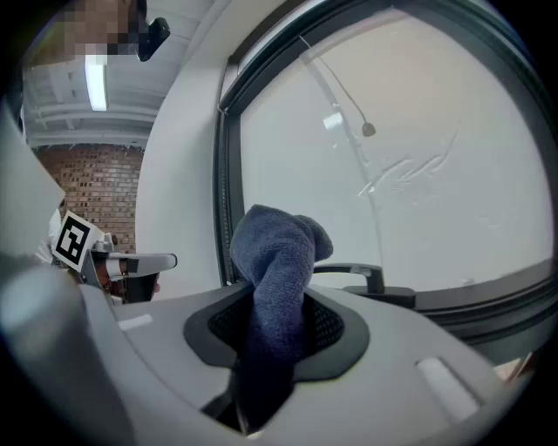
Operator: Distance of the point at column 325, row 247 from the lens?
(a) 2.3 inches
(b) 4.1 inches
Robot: (b) 4.1 inches
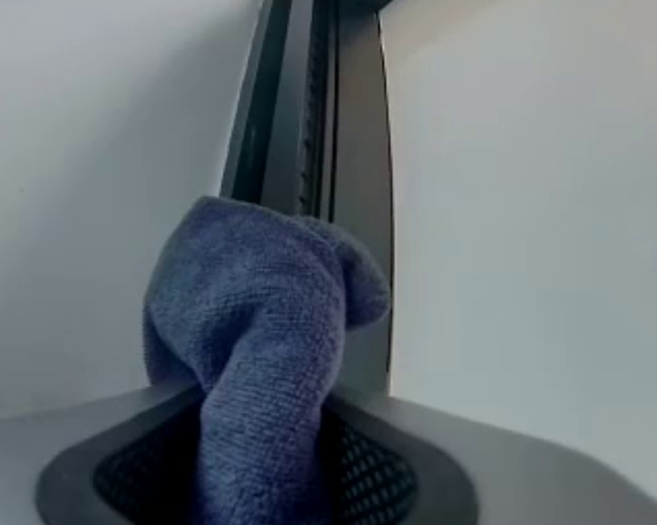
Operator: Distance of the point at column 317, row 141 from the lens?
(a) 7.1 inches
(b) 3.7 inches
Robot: (a) 7.1 inches
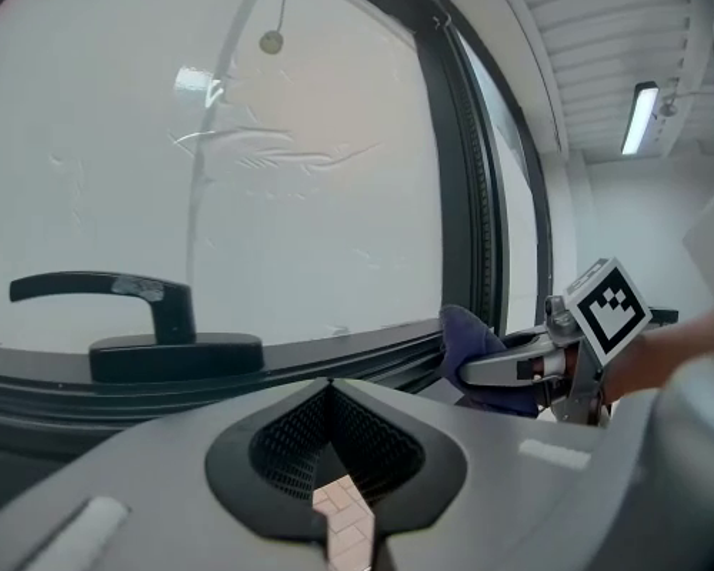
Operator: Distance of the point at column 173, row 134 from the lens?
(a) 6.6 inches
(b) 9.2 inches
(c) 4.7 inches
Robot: (c) 4.7 inches
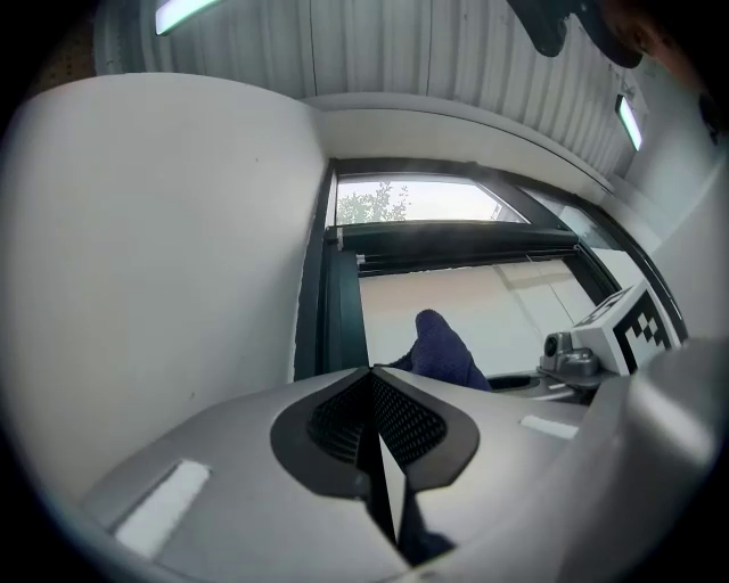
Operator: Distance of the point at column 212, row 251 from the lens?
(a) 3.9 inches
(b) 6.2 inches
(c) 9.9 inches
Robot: (a) 3.9 inches
